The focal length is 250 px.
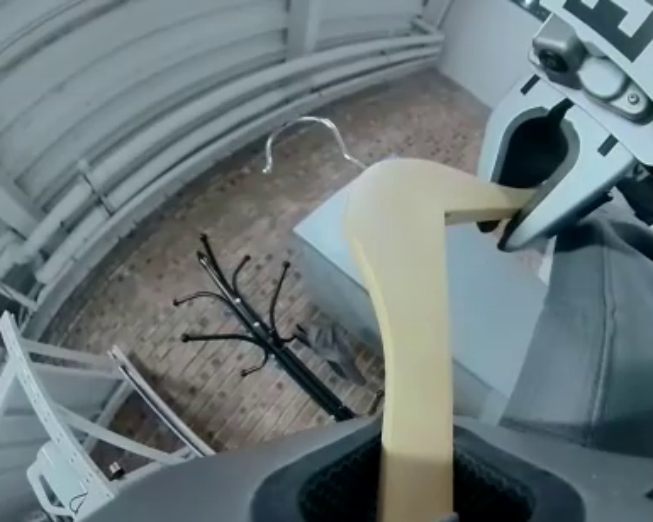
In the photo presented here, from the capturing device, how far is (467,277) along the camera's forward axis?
28.59 inches

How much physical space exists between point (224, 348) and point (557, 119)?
1335 mm

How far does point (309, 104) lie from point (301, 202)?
90.1 cm

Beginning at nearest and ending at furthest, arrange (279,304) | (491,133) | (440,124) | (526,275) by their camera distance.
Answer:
(491,133) < (526,275) < (279,304) < (440,124)

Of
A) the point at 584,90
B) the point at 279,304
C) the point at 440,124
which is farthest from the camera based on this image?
the point at 440,124

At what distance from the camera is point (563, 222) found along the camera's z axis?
0.343 feet

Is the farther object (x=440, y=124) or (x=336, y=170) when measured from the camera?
(x=440, y=124)

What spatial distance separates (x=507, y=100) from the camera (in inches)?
5.14

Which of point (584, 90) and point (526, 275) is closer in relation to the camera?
point (584, 90)

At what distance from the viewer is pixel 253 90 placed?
56.38 inches

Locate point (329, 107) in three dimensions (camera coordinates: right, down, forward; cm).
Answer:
(-2.7, -125.5, 201.6)

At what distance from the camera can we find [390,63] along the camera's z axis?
213.6 cm

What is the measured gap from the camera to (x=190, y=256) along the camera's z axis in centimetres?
137.2

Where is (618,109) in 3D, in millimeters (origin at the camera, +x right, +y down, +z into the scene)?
(142, -90, 70)

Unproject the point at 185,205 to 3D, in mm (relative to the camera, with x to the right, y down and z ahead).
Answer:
(-827, -325, 1507)

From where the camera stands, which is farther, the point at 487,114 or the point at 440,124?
the point at 487,114

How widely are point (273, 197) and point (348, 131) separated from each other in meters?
0.833

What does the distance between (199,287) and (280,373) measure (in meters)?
0.591

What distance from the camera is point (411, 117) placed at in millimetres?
2105

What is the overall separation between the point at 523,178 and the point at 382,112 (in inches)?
90.77

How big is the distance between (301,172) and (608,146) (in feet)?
5.584

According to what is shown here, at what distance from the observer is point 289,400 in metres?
1.095

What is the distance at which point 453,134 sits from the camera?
209.6cm
